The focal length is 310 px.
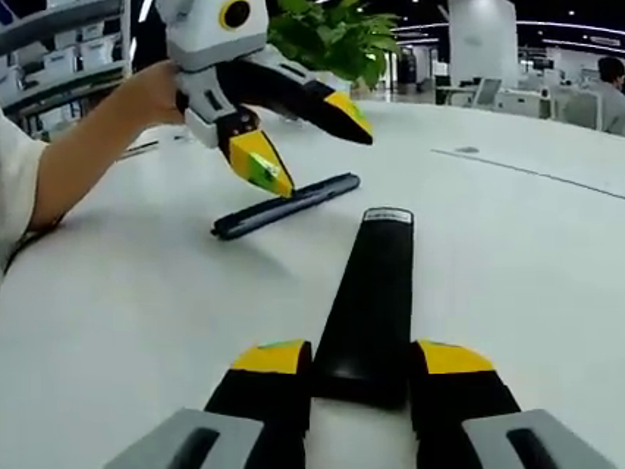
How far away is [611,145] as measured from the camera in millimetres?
411

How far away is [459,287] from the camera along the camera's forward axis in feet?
0.507

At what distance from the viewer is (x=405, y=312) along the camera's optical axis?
0.435 ft

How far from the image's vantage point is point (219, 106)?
191mm

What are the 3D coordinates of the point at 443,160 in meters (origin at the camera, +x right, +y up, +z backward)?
(0.172, 0.096, -0.371)

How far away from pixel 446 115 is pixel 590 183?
0.593 metres

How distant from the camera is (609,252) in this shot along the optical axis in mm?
144

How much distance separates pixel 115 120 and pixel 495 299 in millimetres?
343

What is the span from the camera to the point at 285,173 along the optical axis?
0.570ft

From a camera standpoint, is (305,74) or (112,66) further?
(112,66)

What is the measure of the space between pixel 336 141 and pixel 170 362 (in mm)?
470

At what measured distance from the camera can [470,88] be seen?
9.409 feet

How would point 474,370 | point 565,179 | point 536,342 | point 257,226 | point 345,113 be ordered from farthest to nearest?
point 565,179
point 257,226
point 345,113
point 536,342
point 474,370

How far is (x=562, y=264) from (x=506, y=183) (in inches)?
6.13

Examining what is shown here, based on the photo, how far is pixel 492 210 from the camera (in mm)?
229

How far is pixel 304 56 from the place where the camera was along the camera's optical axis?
556 mm

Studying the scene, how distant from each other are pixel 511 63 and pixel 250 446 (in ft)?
19.095

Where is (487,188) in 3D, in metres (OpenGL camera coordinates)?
(0.175, 0.044, -0.272)

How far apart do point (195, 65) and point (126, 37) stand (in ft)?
7.716

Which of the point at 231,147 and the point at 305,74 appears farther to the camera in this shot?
the point at 305,74

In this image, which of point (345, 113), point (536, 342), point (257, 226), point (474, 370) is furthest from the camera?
point (257, 226)

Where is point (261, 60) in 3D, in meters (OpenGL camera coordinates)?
(-0.046, 0.142, -0.224)

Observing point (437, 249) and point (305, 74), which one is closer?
point (437, 249)
